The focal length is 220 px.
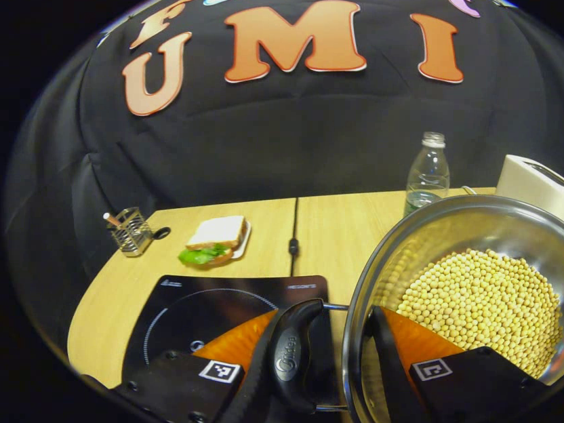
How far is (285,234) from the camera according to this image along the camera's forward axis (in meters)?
0.459

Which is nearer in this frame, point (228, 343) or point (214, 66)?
point (228, 343)

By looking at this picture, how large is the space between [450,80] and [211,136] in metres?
0.672

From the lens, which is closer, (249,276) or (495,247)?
(495,247)

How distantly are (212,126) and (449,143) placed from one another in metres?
0.658

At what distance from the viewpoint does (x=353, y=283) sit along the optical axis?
0.309 meters

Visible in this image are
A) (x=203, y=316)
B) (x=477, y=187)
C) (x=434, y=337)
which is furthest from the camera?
(x=477, y=187)

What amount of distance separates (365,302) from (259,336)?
0.213 ft

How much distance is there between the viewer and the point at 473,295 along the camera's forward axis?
128mm

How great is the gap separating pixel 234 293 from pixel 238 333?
0.174 m

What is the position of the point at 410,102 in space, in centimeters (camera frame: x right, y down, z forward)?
(29.6, -31.1, 39.0)

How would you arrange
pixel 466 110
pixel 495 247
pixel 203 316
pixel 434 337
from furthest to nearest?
pixel 466 110
pixel 203 316
pixel 495 247
pixel 434 337

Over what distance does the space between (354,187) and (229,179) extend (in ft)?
1.197

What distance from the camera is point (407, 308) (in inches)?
5.86

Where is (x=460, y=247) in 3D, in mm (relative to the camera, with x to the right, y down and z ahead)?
(187, 45, 167)

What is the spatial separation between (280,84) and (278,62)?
6.7cm

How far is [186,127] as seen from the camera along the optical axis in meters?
0.525

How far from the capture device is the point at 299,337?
0.099 meters

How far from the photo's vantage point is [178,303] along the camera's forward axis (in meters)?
0.252

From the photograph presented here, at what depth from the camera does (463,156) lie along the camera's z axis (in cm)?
45.2

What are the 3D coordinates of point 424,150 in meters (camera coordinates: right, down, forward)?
(0.198, -0.103, 0.246)

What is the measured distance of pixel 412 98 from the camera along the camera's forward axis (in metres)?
0.383
